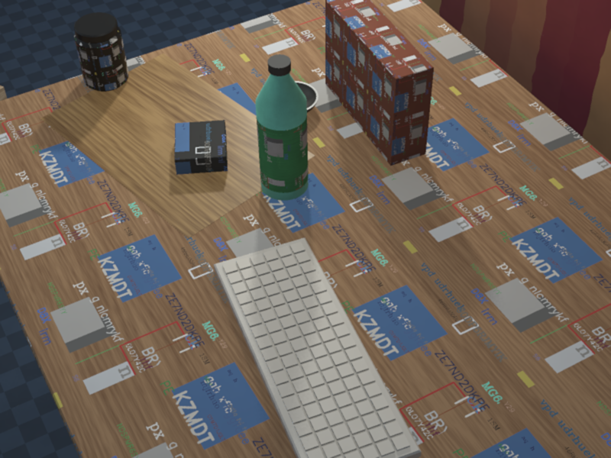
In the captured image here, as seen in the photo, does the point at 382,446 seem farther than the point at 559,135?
No

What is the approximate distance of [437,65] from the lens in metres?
1.60

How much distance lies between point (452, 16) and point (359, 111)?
420mm

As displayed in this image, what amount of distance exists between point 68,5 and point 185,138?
6.003 ft

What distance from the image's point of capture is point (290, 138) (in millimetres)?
1306

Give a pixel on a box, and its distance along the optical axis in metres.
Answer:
[200, 147], 1.425 metres

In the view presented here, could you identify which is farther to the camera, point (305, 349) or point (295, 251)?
point (295, 251)

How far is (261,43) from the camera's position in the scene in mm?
1656

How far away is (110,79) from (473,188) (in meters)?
0.60

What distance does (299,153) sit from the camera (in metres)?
1.33

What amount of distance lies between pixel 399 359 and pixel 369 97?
42.6cm

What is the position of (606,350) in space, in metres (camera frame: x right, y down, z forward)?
(0.369, 0.150, 1.192)

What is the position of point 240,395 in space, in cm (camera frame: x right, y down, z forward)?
(-7.8, 19.9, 115.5)

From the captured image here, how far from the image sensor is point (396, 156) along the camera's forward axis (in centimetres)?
142.5

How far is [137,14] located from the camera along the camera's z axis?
3037 millimetres

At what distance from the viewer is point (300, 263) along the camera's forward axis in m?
1.28

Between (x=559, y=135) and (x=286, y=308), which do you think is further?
(x=559, y=135)

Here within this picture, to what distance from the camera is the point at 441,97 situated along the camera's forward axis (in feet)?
5.07
